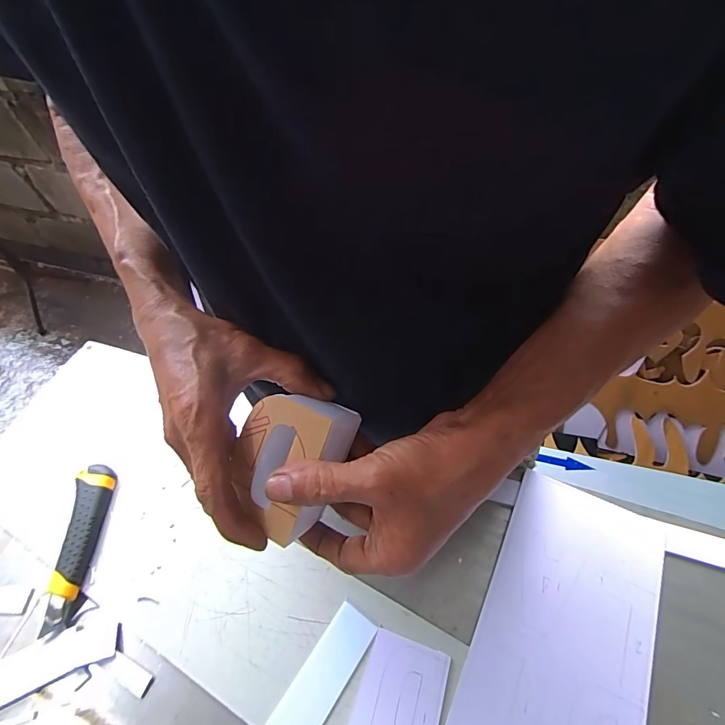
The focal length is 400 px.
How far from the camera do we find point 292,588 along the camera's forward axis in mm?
390

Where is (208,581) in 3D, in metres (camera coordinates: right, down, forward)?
(-0.156, 0.221, 0.400)

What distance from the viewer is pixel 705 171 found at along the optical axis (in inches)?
8.44

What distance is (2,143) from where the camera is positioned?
1289 millimetres

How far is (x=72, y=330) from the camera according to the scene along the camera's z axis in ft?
5.316

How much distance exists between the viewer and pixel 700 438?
42.74 inches

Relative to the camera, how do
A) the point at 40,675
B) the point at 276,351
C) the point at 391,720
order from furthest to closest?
the point at 40,675, the point at 391,720, the point at 276,351

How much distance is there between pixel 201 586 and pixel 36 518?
22.2 centimetres

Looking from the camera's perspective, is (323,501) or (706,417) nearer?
(323,501)

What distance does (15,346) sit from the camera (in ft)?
5.261

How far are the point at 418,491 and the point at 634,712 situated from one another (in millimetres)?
318

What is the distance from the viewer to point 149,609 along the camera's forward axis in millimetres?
388

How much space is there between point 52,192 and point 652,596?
6.174 feet

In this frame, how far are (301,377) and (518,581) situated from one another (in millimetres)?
303

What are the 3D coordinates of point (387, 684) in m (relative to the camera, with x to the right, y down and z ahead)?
(0.022, 0.280, 0.344)

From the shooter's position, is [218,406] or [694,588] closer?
[218,406]

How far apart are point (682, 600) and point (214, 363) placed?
0.458 metres

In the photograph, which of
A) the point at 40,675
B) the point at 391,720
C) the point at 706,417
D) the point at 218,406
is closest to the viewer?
the point at 218,406

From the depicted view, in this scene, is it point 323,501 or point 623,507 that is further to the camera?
point 623,507

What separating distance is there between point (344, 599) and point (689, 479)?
1.172 metres

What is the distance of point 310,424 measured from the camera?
23.0cm

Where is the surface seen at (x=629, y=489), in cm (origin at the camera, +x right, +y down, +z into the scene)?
(75.2, 35.9, 111.5)

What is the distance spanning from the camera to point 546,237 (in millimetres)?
275
